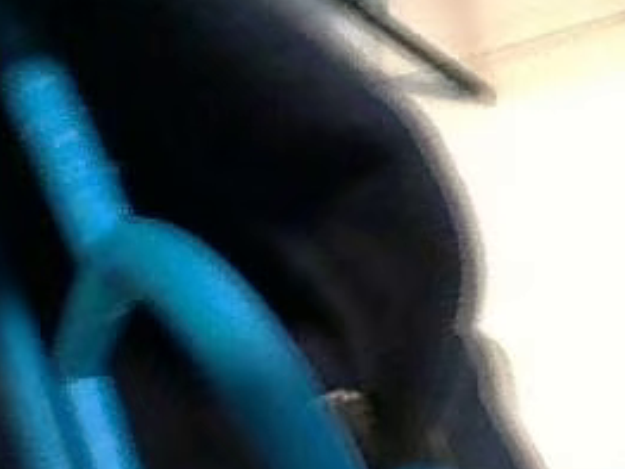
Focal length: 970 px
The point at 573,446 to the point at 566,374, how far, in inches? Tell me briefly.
The real-world distance between the point at 573,446 and the point at 566,374 is approximately 2.8 in.
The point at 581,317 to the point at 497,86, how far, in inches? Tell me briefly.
The real-world distance between the point at 581,317 and the point at 497,86 is approximately 12.1 in.
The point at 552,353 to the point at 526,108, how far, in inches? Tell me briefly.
The real-world distance between the point at 552,353 and the point at 526,108 is approximately 11.7 in.
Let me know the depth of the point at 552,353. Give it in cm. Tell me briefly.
Seen from the camera, the point at 552,353 lies at a depth of 94.4 cm.
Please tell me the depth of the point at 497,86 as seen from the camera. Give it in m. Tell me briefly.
The point at 497,86 has a depth from the camera of 1.124 m.
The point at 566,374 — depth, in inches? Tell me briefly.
Measured from the camera, the point at 566,374 is 36.5 in away.
